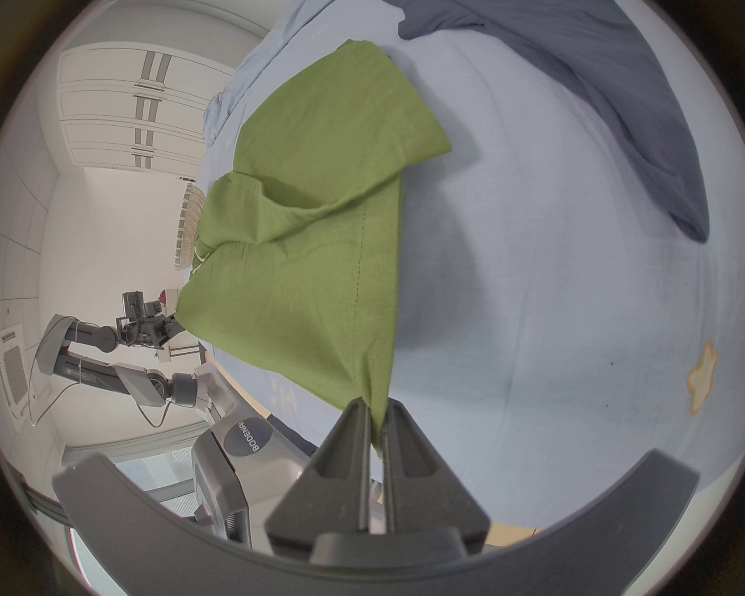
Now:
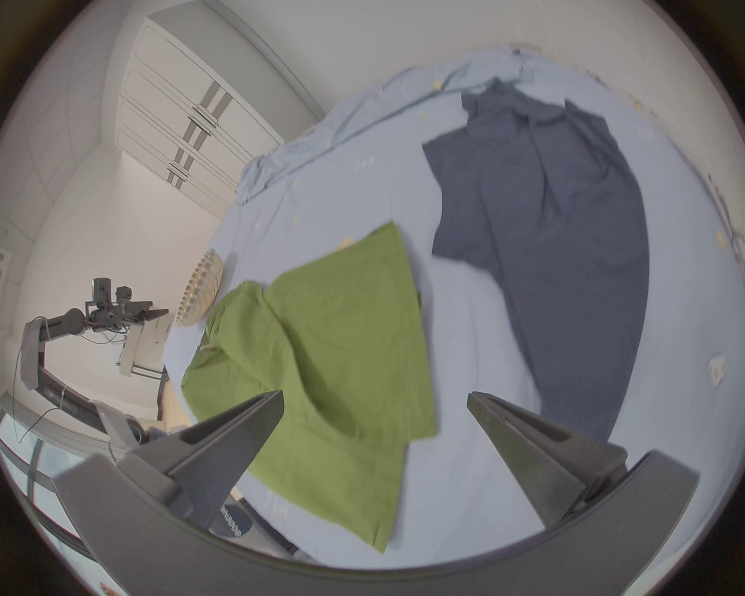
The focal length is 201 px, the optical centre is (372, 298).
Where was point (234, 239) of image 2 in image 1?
[210, 171]
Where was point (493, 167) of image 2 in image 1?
out of view
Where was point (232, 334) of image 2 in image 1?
[207, 217]
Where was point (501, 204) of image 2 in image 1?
out of view
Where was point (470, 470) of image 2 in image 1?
[539, 214]
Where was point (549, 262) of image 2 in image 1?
out of view
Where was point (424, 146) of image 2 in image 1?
out of view
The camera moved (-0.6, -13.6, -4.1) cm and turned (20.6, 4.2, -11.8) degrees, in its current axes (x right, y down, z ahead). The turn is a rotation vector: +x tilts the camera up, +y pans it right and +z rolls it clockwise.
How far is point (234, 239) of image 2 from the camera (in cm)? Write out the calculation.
In image 1: (210, 171)
Lens distortion: too large to triangulate
Estimated depth: about 69.0 cm
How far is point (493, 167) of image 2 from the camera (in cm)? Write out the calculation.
In image 1: out of view, so can't triangulate
Estimated depth: about 21.7 cm
